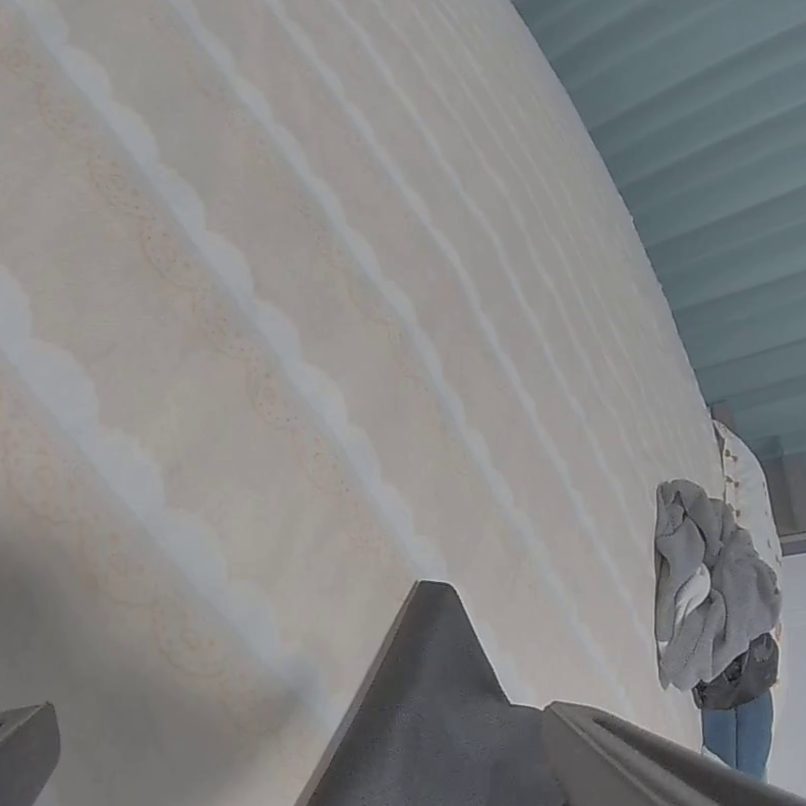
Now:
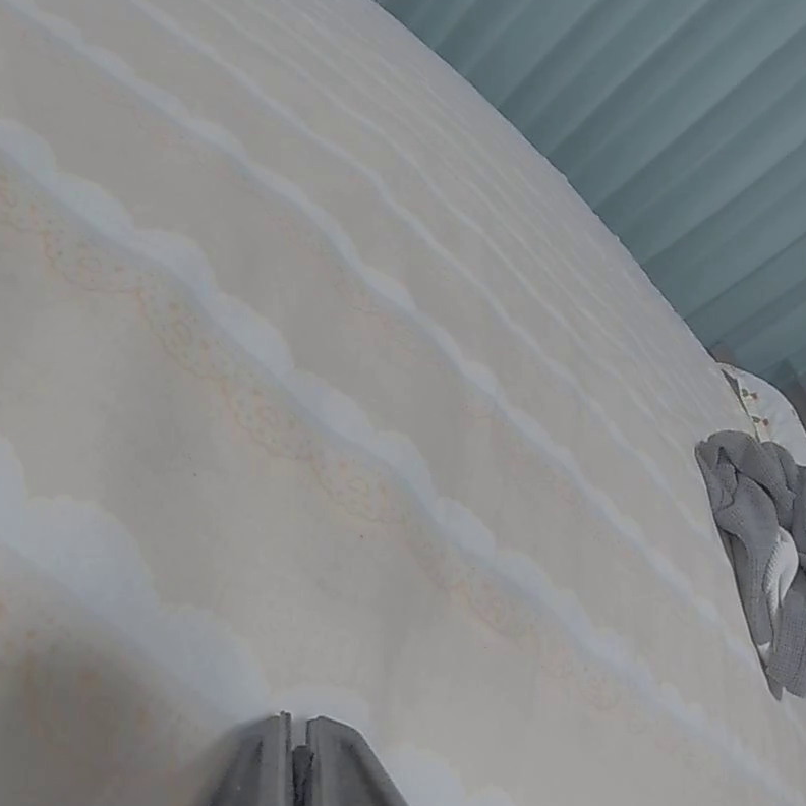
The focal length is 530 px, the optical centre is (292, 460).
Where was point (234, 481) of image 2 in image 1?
[417, 436]
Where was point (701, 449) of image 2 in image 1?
[663, 488]
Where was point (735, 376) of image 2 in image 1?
[724, 436]
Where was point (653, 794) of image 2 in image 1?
[561, 678]
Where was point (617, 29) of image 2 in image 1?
[723, 95]
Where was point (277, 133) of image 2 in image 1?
[447, 199]
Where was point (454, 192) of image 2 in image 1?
[541, 249]
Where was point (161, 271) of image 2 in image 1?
[395, 310]
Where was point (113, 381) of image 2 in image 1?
[378, 374]
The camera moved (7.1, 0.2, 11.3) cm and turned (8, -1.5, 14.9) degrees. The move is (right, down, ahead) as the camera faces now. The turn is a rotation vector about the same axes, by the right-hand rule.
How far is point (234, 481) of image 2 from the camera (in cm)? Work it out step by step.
In image 1: (417, 436)
Lens distortion: small
With the camera's turn undone = (417, 436) rotated by (-8, 1.5, -14.9) degrees = (431, 476)
Disparity in x = 431 - 234 = 197 px
Pixels from centre = 431 - 292 = 139 px
Depth = (focal length * move right - pixels from centre * move ahead) / disparity = (530 * 7.1 - 139 * 11.3) / 197 = (3763 - 1570.7) / 197 = 2192.3 / 197 = 11.1 cm
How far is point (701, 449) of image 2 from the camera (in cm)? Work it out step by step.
In image 1: (663, 488)
Lens distortion: too large to triangulate
Depth by eye ~ 40.1 cm
